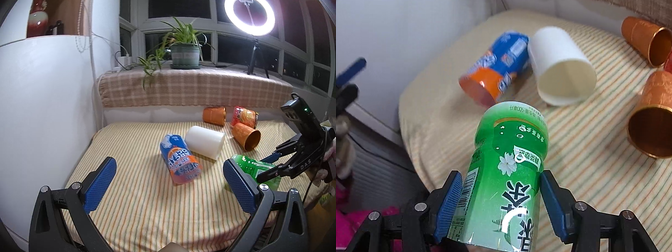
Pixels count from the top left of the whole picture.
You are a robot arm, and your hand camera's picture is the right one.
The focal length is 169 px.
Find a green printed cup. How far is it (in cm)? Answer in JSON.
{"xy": [507, 167], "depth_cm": 10.6}
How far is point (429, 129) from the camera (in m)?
0.281
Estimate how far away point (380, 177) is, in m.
0.625
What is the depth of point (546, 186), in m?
0.099
